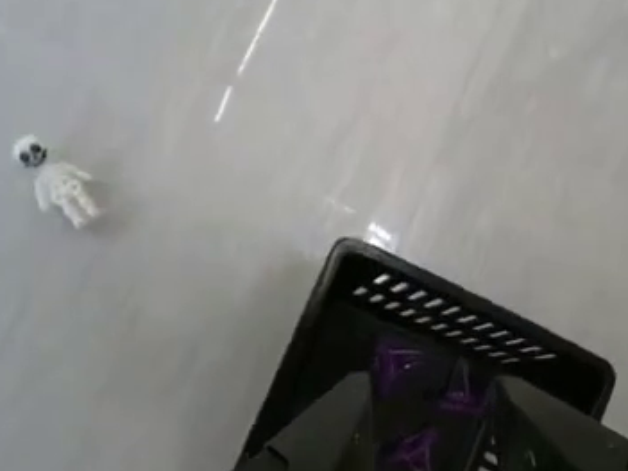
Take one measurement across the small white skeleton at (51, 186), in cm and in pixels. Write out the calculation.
True size ≈ 1.7 cm
Opposite edges: (40, 204), (68, 163)
Apparent size = √((68 - 40)² + (204 - 163)²) = 50 px
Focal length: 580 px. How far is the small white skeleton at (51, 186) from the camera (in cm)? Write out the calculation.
Distance = focal length × true size / apparent size = 580 × 1.7 / 50 = 19.7 cm
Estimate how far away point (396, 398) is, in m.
0.238
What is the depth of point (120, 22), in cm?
21.2
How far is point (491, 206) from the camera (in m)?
0.252
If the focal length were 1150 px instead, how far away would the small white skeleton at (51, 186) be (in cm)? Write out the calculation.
Distance = focal length × true size / apparent size = 1150 × 1.7 / 50 = 39.1 cm
